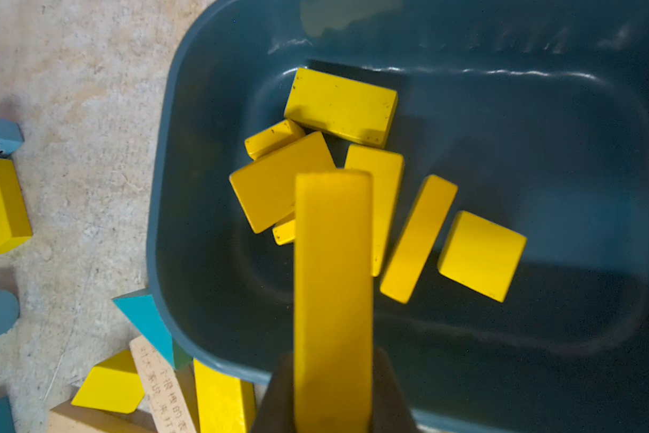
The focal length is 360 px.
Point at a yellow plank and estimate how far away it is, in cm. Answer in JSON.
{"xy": [333, 288], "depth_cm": 7.8}
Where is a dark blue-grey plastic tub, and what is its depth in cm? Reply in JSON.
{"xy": [609, 101], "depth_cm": 18.1}
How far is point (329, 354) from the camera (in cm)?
7.6
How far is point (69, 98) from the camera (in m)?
0.269
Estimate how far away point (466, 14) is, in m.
0.161
